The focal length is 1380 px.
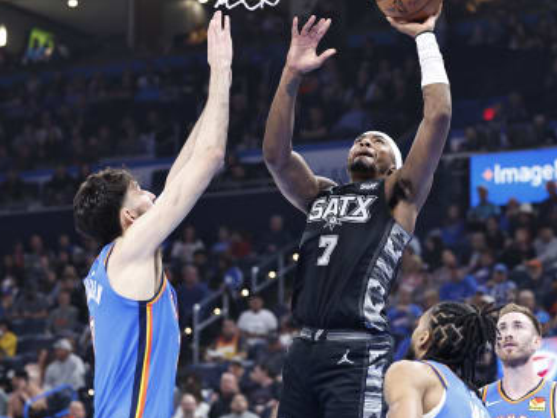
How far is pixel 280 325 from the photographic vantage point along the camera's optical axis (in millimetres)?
18485

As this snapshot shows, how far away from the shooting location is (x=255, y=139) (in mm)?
24243

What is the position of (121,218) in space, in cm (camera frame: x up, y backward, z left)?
(-4, -529, 60)

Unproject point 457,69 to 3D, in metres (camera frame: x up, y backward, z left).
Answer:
(2.57, -25.34, -3.28)

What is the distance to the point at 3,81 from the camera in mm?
31222

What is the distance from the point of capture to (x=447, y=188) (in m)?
21.0

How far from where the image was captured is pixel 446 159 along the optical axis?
69.2 feet

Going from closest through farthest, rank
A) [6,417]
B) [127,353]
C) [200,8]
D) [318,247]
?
[127,353] < [318,247] < [6,417] < [200,8]

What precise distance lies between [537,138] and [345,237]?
1504 centimetres

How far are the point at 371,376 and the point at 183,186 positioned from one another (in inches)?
52.6

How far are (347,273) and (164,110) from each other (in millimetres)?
20977

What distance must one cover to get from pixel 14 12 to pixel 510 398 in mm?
30927

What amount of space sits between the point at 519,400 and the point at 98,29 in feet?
107

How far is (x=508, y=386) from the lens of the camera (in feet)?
23.2

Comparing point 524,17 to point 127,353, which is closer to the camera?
point 127,353

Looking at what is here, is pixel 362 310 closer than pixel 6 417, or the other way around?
pixel 362 310

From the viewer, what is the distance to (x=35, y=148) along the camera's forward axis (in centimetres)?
2703

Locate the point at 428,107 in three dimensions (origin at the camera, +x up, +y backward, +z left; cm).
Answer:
(44, -592, -64)

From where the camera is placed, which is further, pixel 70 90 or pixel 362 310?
pixel 70 90

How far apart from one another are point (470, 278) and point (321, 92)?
28.7 ft

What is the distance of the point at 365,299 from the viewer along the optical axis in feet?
19.4

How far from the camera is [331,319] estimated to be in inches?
233

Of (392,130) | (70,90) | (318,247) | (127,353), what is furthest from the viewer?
(70,90)
